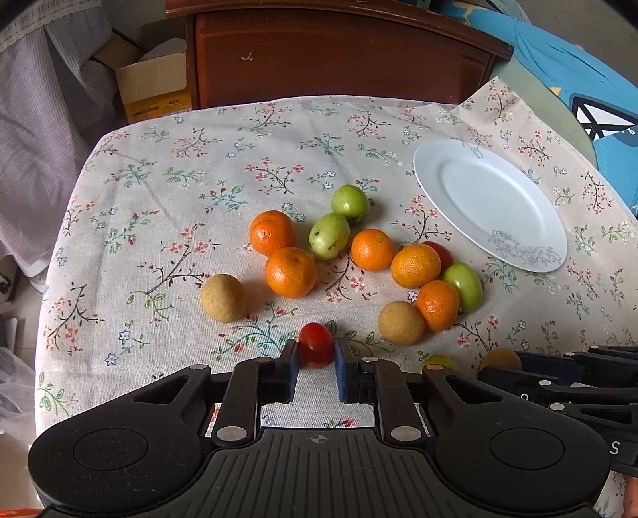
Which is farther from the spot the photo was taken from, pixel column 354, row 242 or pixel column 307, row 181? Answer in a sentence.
Depth comparison of pixel column 354, row 242 and pixel column 307, row 181: the farther is pixel column 307, row 181.
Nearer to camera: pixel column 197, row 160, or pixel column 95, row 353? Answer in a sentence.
In this photo, of pixel column 197, row 160 and pixel column 95, row 353, the one closer to the camera is pixel column 95, row 353.
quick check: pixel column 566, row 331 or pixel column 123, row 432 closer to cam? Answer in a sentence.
Checking pixel column 566, row 331 against pixel column 123, row 432, the one with less depth is pixel column 123, row 432.
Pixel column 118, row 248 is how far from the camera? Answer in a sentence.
Along the camera's viewing axis, pixel column 118, row 248 is 191 millimetres out.
